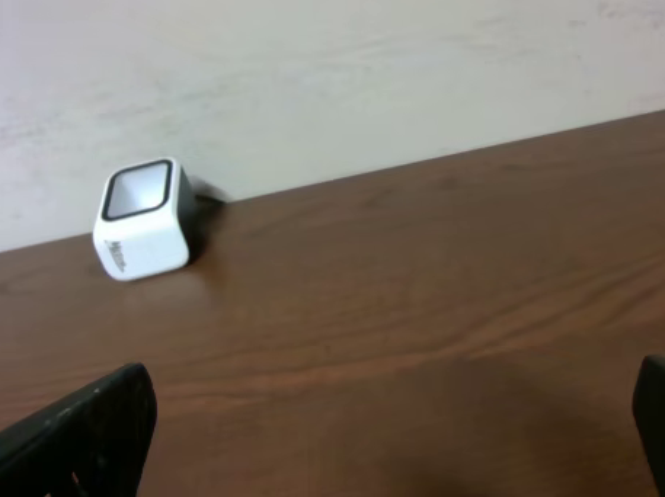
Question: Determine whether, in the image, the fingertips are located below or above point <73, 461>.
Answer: above

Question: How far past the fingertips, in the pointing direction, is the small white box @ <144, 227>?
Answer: 35.6 centimeters

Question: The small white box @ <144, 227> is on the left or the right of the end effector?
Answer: left

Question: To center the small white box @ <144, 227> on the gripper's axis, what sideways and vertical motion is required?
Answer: left 24.5 centimeters and down 11.8 centimeters

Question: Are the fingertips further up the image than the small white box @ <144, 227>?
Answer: no

